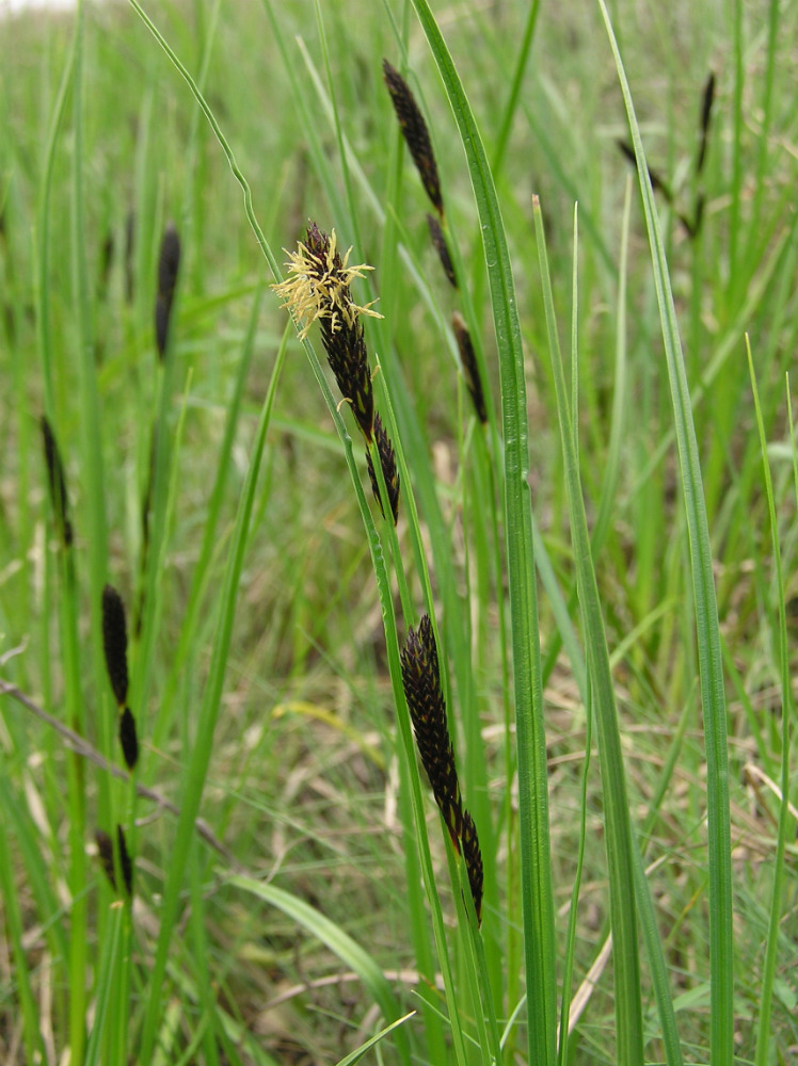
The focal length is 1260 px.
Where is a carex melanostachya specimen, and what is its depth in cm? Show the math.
Position in the image: (120, 668)
Edges: (109, 585), (130, 769)
Apparent span = √((130 − 109)² + (769 − 585)²) = 185 px
Real span ≈ 3.5 cm
Distance = focal length × real span / apparent span = 1260 × 3.5 / 185 = 23.8 cm
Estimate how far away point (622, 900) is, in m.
0.17
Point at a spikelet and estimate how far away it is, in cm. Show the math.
Position in the image: (431, 724)
Edges: (412, 628), (459, 852)
Apparent span = √((459 − 412)² + (852 − 628)²) = 229 px
Real span ≈ 3.1 cm
Distance = focal length × real span / apparent span = 1260 × 3.1 / 229 = 17.1 cm
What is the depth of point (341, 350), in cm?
16.3
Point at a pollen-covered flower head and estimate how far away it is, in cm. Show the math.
Position in the image: (321, 283)
Edges: (307, 227), (335, 332)
Apparent span = √((335 − 307)² + (332 − 227)²) = 109 px
Real span ≈ 1.4 cm
Distance = focal length × real span / apparent span = 1260 × 1.4 / 109 = 16.2 cm
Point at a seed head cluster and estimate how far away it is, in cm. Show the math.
Position in the image: (433, 220)
Edges: (385, 60), (484, 421)
Apparent span = √((484 − 385)² + (421 − 60)²) = 374 px
Real span ≈ 7.2 cm
Distance = focal length × real span / apparent span = 1260 × 7.2 / 374 = 24.3 cm
